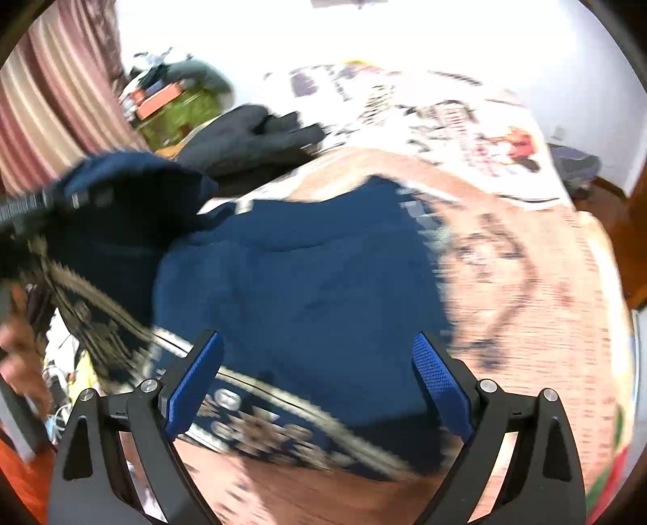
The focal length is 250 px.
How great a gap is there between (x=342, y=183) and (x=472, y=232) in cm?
16.1

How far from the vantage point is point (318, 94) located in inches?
19.15

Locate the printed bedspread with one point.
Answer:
[538,291]

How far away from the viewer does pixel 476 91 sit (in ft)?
1.29

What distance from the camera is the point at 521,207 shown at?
0.25 metres

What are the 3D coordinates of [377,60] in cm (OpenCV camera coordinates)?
(32.0, -107.2, 93.1)

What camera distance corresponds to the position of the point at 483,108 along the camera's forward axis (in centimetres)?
37.8

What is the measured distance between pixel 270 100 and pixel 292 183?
1.100ft

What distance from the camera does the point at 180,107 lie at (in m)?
1.11

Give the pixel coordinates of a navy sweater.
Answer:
(307, 275)

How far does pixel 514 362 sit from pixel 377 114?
19.08 inches

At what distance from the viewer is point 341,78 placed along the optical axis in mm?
503

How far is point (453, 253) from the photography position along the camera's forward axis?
21.2cm

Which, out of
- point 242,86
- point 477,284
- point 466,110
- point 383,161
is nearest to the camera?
point 477,284

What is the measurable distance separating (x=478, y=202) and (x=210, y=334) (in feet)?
1.02

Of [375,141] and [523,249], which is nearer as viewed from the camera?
[523,249]

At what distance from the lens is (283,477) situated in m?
0.12

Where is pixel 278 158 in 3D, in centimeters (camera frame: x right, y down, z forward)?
(-4.9, -14.3, 30.4)

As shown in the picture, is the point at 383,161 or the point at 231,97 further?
the point at 231,97
